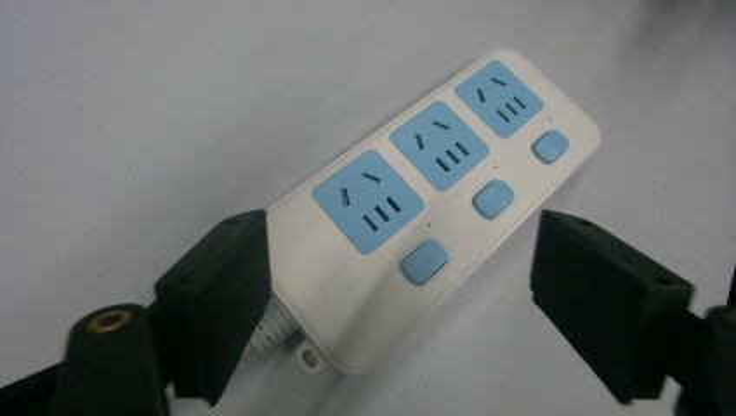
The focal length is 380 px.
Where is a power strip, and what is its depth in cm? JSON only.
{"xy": [387, 229], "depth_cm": 15.1}
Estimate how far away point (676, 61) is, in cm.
24.7
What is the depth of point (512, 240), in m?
0.188
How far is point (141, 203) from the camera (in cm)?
17.1
